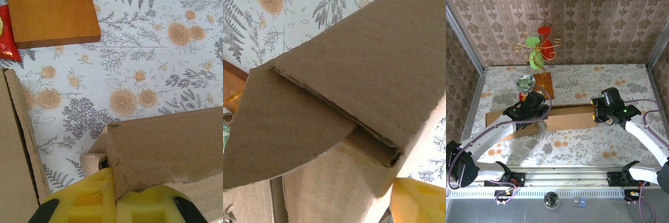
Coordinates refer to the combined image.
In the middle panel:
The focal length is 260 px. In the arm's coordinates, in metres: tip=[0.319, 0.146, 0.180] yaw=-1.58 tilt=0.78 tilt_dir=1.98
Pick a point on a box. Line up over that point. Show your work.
Box: pixel (384, 62)
Going straight down, the gripper lands at: (324, 183)
Gap right in the image: about -0.002 m
Gap up in the image: about 0.035 m
Image right, in the arm's axes = (cos(yaw), sin(yaw)) = (cos(-1.58), sin(-1.58)) = (-0.009, -1.000)
Image up, in the arm's axes = (-sin(yaw), cos(yaw)) = (1.000, -0.009)
Move = gap right * image right + gap up * image up = -0.002 * (-0.009, -1.000) + 0.035 * (1.000, -0.009) = (0.035, 0.002) m
Goal = tip + move = (0.319, 0.146) + (0.035, 0.002) = (0.354, 0.148) m
Length of the move = sqrt(0.035^2 + 0.002^2) = 0.035 m
Lined up to begin with (within 0.02 m)? 0.035 >= 0.02, so no
